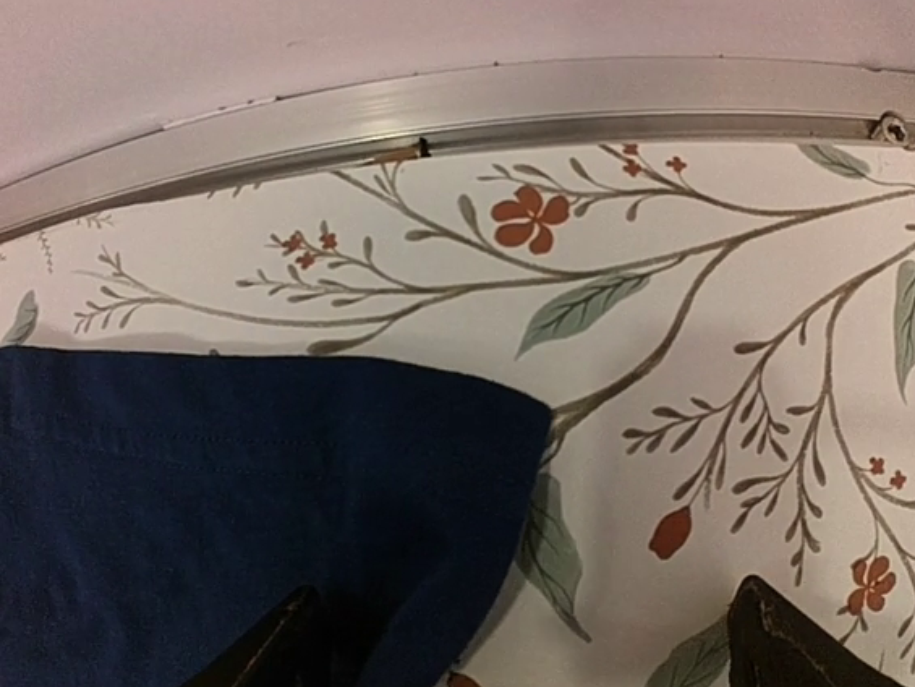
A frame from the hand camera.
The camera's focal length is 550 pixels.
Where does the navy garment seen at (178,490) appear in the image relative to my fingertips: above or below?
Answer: Above.
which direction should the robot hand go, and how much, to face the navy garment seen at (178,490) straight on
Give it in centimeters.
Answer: Left: 7.8 cm, up: 1.1 cm.
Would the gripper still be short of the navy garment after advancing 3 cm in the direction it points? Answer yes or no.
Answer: No.
